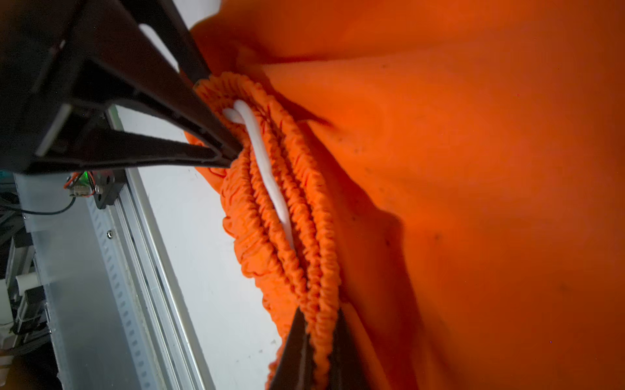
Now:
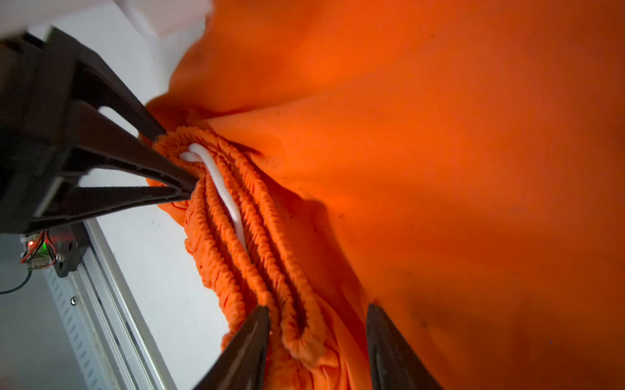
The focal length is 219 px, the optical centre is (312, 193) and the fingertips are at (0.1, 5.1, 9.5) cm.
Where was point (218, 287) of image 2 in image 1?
[264, 288]
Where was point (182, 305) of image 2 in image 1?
[212, 268]
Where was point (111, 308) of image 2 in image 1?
[143, 250]
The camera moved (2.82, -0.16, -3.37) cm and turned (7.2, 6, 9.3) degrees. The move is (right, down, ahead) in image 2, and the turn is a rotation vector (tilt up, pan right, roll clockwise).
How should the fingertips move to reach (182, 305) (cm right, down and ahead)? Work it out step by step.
In image 1: (212, 268)
Lens distortion: small, but non-square pixels can throw off triangulation
Depth ≈ 18.7 cm
Right of the camera ≈ -11.2 cm
Down from the camera ≈ 8.9 cm
From the fingertips = (right, down, depth) − fingertips = (-11.2, 8.9, 18.7) − (0.1, 5.1, 9.5) = (-11.3, 3.8, 9.2) cm
Would closing now pinch that exact spot? no
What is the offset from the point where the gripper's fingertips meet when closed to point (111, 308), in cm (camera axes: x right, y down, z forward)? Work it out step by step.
In image 1: (143, 250)
Lens distortion: small, but non-square pixels can throw off triangulation
Depth ≈ 23.3 cm
Right of the camera ≈ -21.5 cm
Down from the camera ≈ 11.5 cm
From the fingertips = (right, down, depth) − fingertips = (-21.5, 11.5, 23.3) − (0.1, 5.1, 9.5) = (-21.6, 6.4, 13.8) cm
Would closing now pinch that exact spot? no
